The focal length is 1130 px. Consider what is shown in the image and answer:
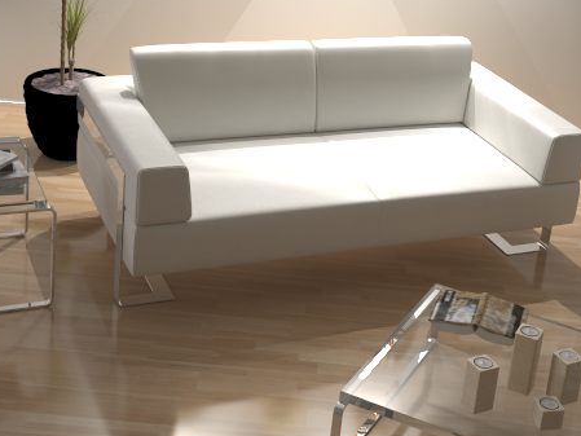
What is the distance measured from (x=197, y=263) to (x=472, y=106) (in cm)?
150

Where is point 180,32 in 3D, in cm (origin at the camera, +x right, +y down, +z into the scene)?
(-53, -89, 542)

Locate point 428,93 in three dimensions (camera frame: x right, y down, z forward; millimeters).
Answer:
(577, -516, 4682)

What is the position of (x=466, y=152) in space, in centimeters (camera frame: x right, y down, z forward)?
(70, -26, 449)

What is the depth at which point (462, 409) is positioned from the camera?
10.5ft

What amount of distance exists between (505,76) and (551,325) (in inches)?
81.2

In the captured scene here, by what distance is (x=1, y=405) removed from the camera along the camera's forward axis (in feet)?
11.5

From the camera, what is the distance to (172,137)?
14.2ft

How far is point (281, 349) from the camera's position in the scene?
12.7ft

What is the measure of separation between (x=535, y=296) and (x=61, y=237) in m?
1.81

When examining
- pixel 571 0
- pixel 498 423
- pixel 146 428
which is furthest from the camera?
pixel 571 0

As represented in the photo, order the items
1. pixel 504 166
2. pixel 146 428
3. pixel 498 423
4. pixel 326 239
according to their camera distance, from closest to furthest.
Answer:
pixel 498 423 → pixel 146 428 → pixel 326 239 → pixel 504 166

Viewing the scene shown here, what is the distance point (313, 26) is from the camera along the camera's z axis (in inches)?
211

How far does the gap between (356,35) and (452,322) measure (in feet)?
7.23

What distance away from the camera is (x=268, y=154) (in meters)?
4.30

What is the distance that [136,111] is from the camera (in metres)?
4.09

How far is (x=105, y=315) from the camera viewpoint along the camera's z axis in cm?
397

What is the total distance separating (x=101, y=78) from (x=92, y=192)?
1.45 feet

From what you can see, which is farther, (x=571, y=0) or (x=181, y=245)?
(x=571, y=0)

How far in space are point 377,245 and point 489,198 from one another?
18.6 inches

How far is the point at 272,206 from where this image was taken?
3.94 meters

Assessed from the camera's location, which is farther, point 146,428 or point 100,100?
point 100,100

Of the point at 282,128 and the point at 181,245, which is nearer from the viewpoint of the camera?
the point at 181,245
